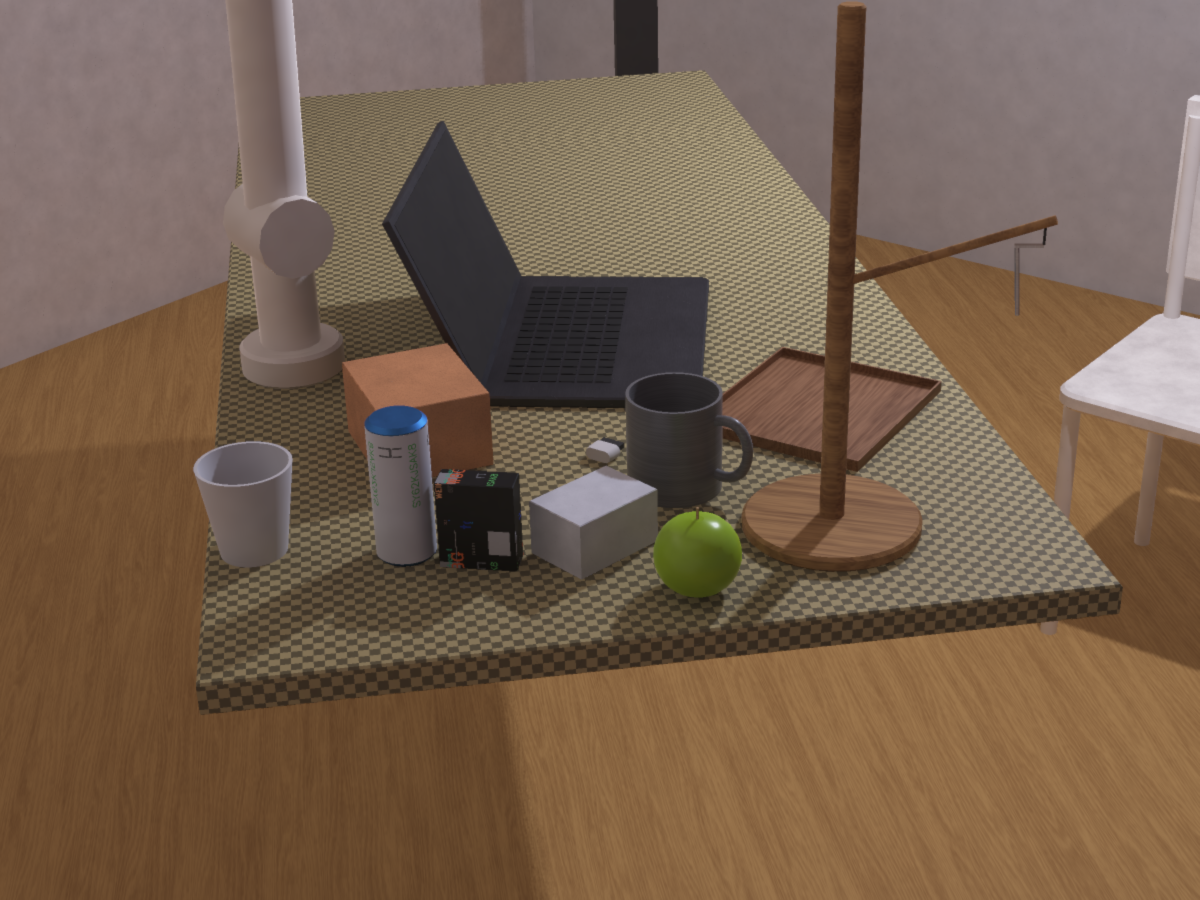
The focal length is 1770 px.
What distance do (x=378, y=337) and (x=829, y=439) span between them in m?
0.651

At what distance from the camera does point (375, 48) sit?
4.832 m

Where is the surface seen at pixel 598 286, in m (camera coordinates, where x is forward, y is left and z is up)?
(2.081, 0.002, 0.192)

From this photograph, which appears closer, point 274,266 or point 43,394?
point 274,266

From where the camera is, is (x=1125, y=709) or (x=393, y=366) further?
(x=1125, y=709)

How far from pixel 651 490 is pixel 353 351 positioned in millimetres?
542

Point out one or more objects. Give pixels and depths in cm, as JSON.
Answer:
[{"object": "mug", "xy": [680, 438], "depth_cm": 159.2}, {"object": "can", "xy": [401, 485], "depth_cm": 150.2}]

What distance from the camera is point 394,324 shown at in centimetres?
202.5

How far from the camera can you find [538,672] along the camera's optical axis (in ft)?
4.705

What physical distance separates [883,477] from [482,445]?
38.1cm

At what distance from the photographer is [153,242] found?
14.518ft

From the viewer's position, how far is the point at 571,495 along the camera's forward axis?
60.61 inches

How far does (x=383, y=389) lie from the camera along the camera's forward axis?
1687 millimetres

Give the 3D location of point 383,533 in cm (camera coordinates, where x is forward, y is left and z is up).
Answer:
(152.9, 18.7, -7.2)

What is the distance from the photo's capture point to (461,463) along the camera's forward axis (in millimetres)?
1695

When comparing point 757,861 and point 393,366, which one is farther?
point 757,861

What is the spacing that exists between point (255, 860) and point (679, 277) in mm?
1109

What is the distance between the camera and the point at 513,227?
90.69 inches
